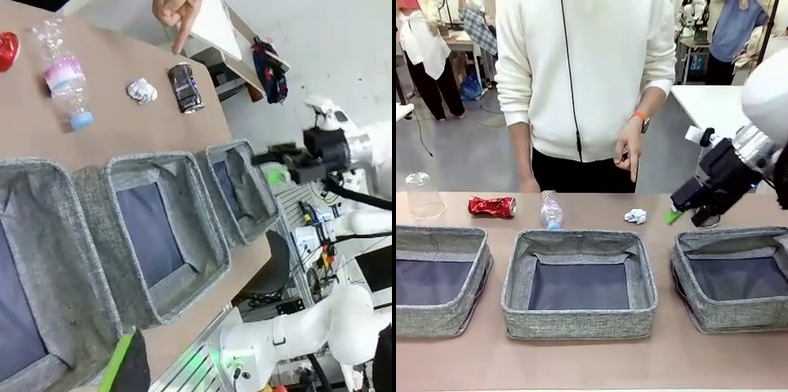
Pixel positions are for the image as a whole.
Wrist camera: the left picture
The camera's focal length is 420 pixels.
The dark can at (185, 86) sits 37.0 inches from the camera.
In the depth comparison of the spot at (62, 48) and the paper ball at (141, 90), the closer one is the spot at (62, 48).
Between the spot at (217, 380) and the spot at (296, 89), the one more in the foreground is the spot at (217, 380).
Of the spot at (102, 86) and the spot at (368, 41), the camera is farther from the spot at (368, 41).
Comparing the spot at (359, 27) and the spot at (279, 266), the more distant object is the spot at (359, 27).
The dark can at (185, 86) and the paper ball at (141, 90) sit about 7.3 inches from each other.
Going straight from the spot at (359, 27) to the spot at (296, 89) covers 32.9 inches.
